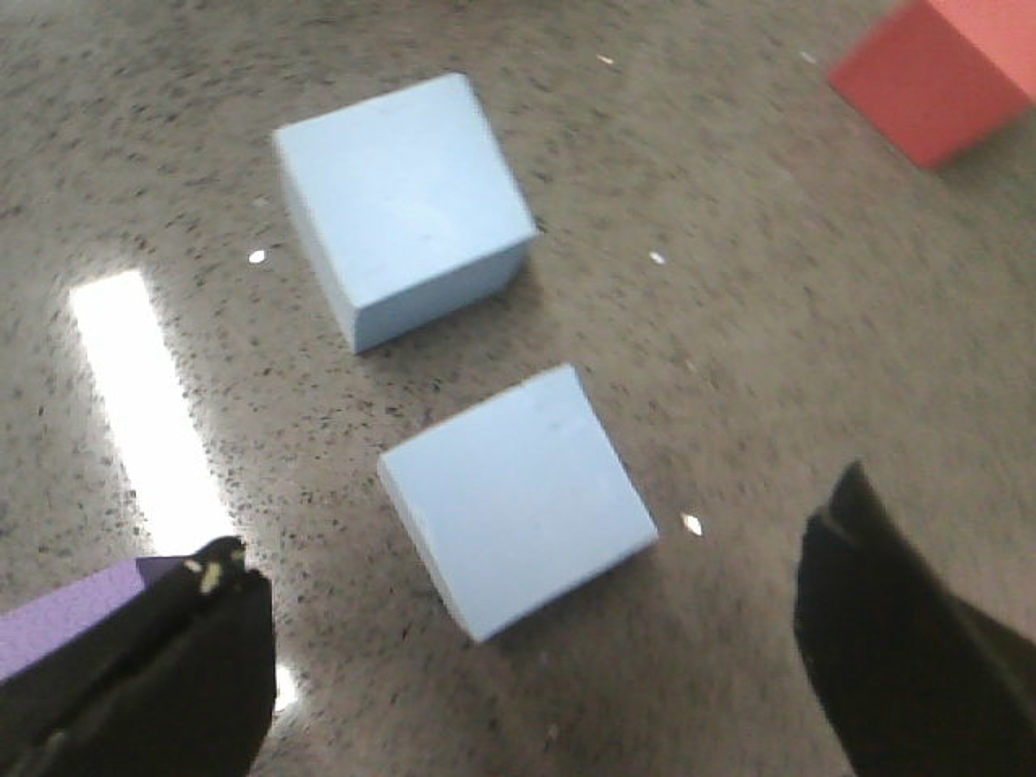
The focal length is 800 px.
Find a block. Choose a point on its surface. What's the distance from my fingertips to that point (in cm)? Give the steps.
Where the fingertips would meet: pixel (533, 588), depth: about 11.7 cm
Block: pixel (515, 501), depth: about 22.2 cm
Ahead = object depth - fingertip depth = 22.2 - 11.7 = 10.5 cm
Right of the fingertips: about -0.2 cm
Down from the fingertips: about 0.5 cm
Distance = sqrt(ahead^2 + right^2 + down^2) = sqrt(10.5^2 + (-0.2)^2 + 0.5^2) = 10.5 cm
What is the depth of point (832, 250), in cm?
32.6
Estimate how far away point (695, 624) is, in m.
0.28
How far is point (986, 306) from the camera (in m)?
0.33
